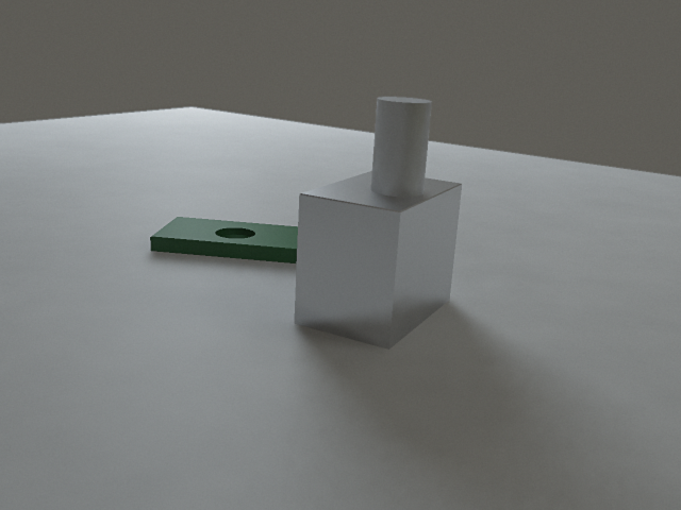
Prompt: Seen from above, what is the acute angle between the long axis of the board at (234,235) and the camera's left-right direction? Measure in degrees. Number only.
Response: 6

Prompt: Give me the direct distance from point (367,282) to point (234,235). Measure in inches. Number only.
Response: 6.4

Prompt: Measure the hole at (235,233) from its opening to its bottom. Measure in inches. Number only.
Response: 0.2

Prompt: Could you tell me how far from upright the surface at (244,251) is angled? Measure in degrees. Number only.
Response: 1

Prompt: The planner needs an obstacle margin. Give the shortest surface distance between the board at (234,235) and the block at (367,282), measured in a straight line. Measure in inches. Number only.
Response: 1.5

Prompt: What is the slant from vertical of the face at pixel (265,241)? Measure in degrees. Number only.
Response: 89

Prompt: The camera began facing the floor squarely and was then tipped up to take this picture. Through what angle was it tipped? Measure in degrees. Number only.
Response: 73

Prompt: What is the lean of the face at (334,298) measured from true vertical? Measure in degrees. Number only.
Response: 0

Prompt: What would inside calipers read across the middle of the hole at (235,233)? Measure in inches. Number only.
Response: 1.0

